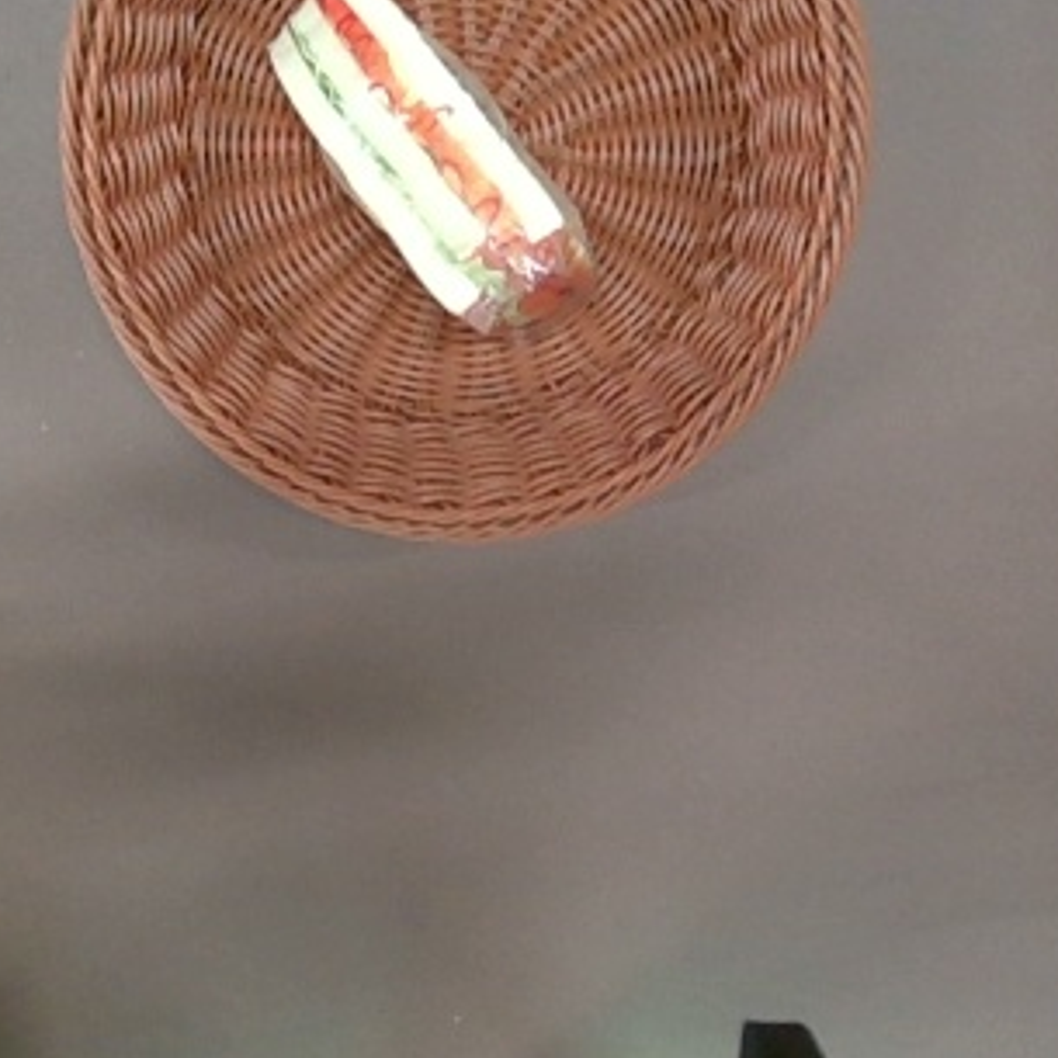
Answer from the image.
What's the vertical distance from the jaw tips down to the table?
approx. 437 mm
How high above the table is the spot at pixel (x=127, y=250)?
approx. 47 mm
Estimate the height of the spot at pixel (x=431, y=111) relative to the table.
approx. 89 mm
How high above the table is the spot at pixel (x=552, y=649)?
approx. 0 mm
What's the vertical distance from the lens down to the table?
approx. 571 mm
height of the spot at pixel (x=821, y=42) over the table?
approx. 57 mm
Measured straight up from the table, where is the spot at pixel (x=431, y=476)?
approx. 36 mm
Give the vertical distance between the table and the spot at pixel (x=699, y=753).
approx. 0 mm
